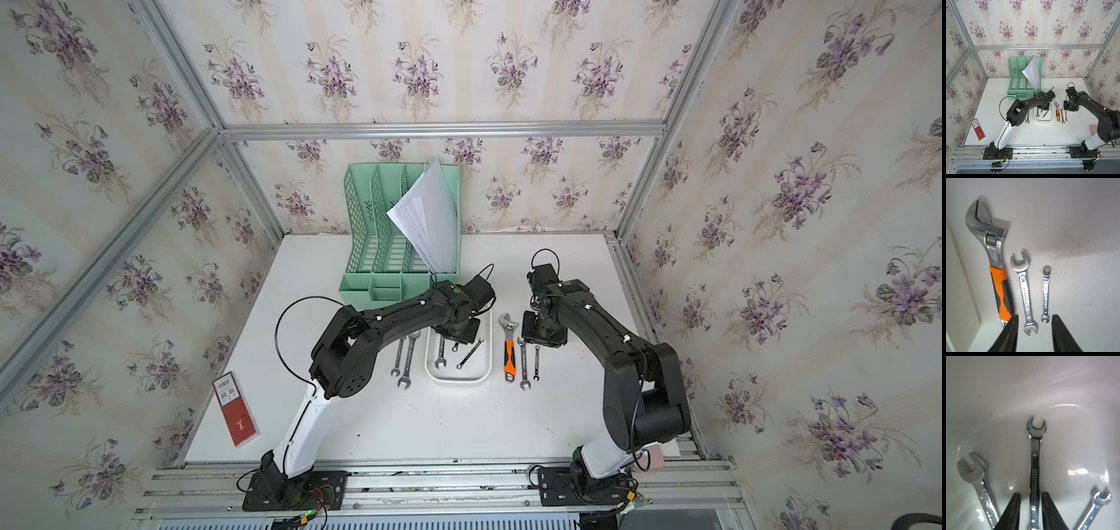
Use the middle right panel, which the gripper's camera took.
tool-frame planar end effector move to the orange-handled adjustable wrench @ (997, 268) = Left by 0.05 m / up by 0.02 m
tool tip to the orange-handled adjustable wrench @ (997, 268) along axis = 0.07 m
